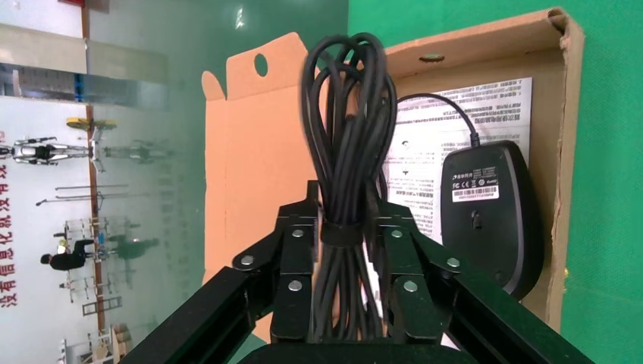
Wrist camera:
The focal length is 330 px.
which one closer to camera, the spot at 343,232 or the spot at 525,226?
The spot at 343,232.
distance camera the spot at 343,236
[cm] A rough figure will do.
15 cm.
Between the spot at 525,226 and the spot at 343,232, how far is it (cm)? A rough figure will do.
14 cm.
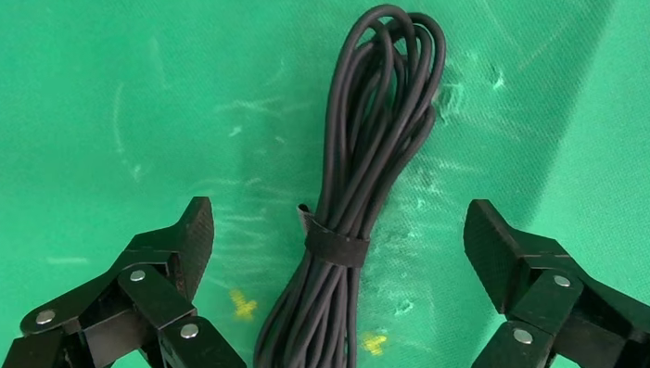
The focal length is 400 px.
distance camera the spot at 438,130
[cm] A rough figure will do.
17 cm.
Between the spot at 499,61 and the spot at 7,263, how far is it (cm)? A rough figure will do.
24 cm.
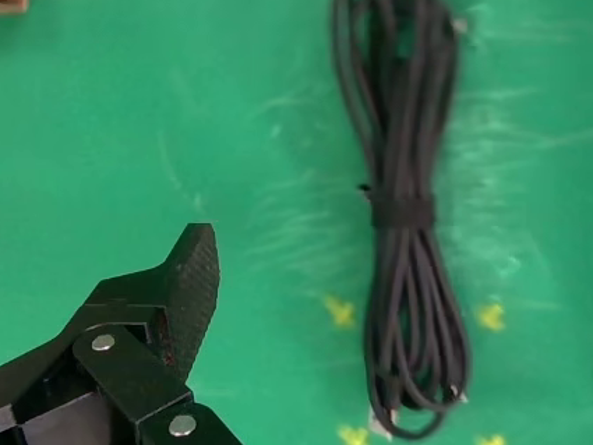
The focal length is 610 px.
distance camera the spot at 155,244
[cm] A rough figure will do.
28 cm.
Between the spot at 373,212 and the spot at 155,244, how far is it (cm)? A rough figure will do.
10 cm.
